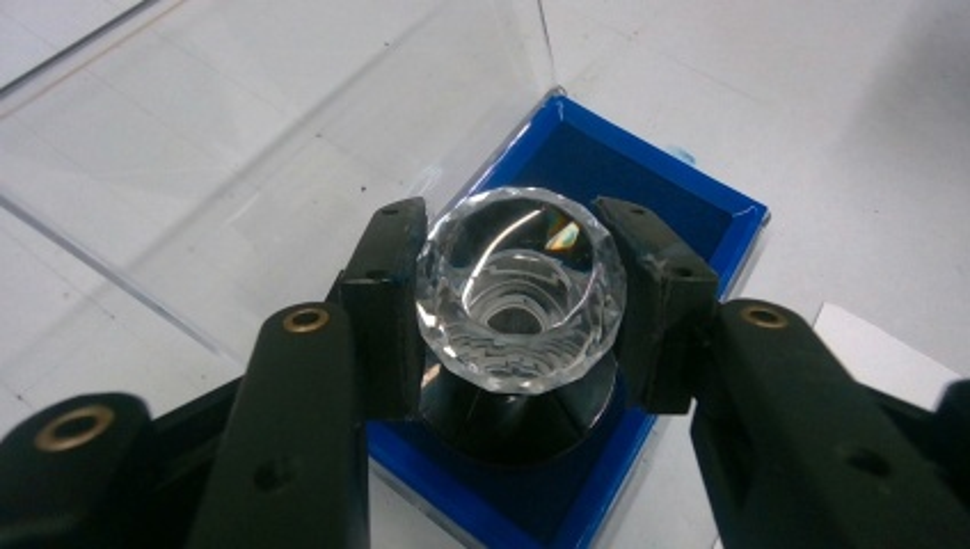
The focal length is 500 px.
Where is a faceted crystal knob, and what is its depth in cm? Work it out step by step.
Location: (520, 291)
Edge pixels: (521, 188), (521, 392)
Apparent size = 392 − 188 = 204 px
Physical size ≈ 4.0 cm
Distance from the camera = focal length × physical size / apparent size = 500 × 4.0 / 204 = 9.8 cm
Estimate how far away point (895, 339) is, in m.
0.161
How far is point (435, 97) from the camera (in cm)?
19.5
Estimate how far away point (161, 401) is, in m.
0.141
